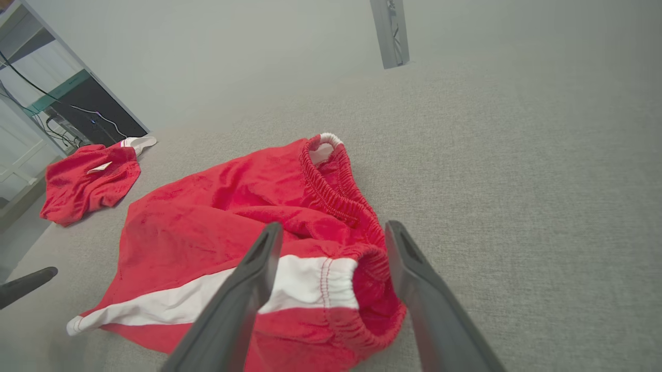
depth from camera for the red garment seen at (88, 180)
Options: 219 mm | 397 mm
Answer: 397 mm
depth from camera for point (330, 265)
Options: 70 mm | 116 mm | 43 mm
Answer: 116 mm
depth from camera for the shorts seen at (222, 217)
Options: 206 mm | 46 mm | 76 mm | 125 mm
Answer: 206 mm
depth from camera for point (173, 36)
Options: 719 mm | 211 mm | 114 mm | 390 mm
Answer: 719 mm
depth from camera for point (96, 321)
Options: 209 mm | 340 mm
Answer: 209 mm
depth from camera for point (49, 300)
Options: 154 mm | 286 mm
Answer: 286 mm
